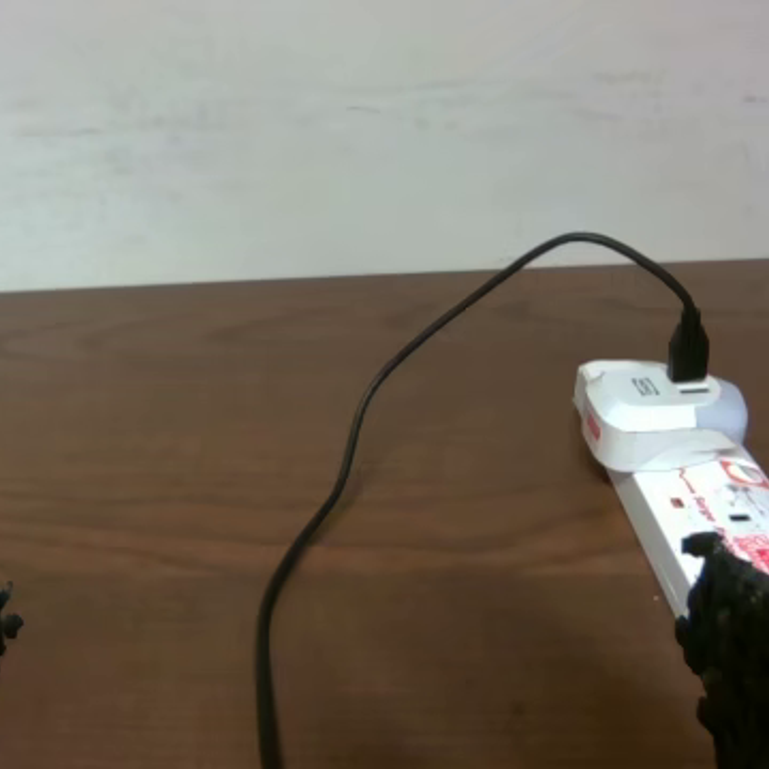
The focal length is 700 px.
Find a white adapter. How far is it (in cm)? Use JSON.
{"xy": [663, 428], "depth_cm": 32.0}
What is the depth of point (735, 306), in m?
0.511
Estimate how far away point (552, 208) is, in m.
0.573
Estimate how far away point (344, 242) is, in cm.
60.1
